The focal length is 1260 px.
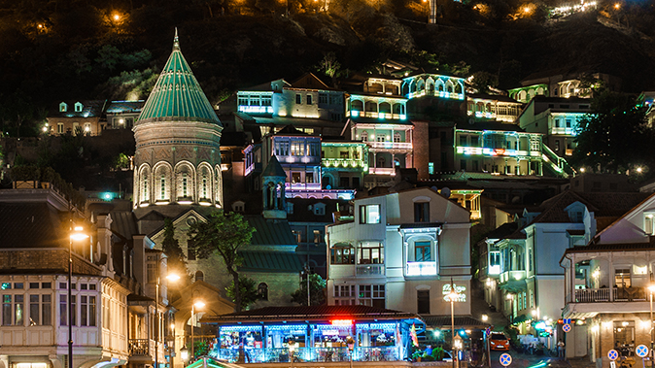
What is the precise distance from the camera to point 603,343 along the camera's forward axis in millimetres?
74620

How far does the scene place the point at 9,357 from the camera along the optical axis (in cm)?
4477

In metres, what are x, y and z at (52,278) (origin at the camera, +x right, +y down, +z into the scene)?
(-9.81, 3.37, 44.40)

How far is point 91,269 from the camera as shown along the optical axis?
4673 cm

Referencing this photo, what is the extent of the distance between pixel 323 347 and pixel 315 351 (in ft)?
1.71

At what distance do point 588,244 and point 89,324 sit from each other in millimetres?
40374

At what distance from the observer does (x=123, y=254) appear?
57.4 m

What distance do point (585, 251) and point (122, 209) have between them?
27.5 m

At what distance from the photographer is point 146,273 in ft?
206

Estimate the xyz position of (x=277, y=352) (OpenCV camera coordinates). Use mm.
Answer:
(-2870, 9677, 71844)

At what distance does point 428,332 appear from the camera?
2983 inches

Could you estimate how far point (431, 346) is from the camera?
74136mm

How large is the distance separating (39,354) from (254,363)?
27.9 meters

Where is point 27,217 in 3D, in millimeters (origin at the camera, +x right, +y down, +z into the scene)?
(-10939, 1239, 45334)

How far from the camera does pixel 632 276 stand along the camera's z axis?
75.4 meters

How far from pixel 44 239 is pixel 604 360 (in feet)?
129

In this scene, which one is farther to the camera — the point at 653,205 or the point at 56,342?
the point at 653,205

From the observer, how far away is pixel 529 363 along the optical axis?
7579 cm

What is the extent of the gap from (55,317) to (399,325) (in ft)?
102
